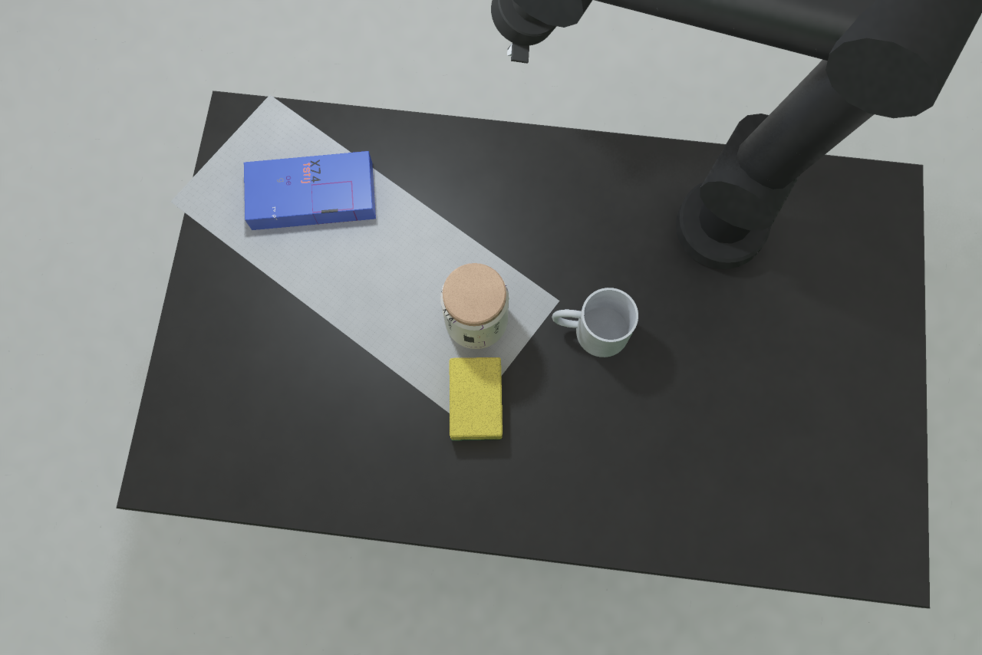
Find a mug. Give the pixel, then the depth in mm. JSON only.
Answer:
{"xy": [603, 320], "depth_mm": 1227}

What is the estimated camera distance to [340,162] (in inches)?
49.52

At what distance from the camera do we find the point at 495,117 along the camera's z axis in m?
2.020

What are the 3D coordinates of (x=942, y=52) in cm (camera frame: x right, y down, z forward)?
(37.2, -22.7, 72.7)

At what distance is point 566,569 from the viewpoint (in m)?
1.746

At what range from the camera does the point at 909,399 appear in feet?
3.931

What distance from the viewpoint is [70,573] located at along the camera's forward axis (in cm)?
175.0

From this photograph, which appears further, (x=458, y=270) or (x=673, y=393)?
(x=673, y=393)

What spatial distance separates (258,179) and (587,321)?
0.508m

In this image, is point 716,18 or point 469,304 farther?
point 469,304

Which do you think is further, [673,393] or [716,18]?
[673,393]

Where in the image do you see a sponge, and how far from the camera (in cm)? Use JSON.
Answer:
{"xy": [476, 399], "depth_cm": 116.8}

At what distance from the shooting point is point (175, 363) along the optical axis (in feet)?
3.996

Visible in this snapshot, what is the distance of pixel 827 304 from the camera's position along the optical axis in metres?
1.236

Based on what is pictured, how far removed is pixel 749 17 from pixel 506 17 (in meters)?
0.314

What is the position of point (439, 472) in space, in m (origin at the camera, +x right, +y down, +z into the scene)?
(-0.068, 0.193, 1.175)

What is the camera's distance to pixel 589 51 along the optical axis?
206.6 cm

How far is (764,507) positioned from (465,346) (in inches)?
17.75

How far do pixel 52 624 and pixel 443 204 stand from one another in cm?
118.1
